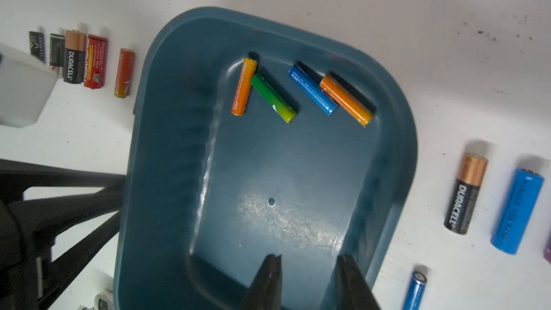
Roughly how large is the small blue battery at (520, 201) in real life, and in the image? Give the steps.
Real size ≈ 4.9 cm
Endpoints: (503, 251), (531, 171)
Size in the image = √((531 − 503)² + (251 − 171)²) = 85 px
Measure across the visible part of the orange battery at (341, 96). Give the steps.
Real size ≈ 4.2 cm
Endpoints: (322, 79), (370, 121)
Size in the image = √((370 − 322)² + (121 − 79)²) = 64 px
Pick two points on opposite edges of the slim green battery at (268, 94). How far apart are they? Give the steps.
Real size ≈ 4.3 cm
Endpoints: (252, 77), (292, 119)
Size in the image = √((292 − 252)² + (119 − 77)²) = 58 px
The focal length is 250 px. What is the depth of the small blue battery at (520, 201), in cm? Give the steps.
Depth = focal length × real size ÷ size in the image = 250 × 4.9 ÷ 85 = 14.4 cm
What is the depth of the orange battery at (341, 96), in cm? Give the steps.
Depth = focal length × real size ÷ size in the image = 250 × 4.2 ÷ 64 = 16.4 cm
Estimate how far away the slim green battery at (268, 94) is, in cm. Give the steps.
Depth = focal length × real size ÷ size in the image = 250 × 4.3 ÷ 58 = 18.5 cm
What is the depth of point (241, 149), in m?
0.211
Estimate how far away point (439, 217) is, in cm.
17.6
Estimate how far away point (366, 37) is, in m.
0.175
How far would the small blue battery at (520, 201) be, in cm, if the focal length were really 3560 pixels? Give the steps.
Depth = focal length × real size ÷ size in the image = 3560 × 4.9 ÷ 85 = 205.2 cm
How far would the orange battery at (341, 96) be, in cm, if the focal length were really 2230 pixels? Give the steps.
Depth = focal length × real size ÷ size in the image = 2230 × 4.2 ÷ 64 = 146.3 cm
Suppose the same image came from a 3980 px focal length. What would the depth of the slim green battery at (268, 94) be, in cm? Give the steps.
Depth = focal length × real size ÷ size in the image = 3980 × 4.3 ÷ 58 = 295.1 cm
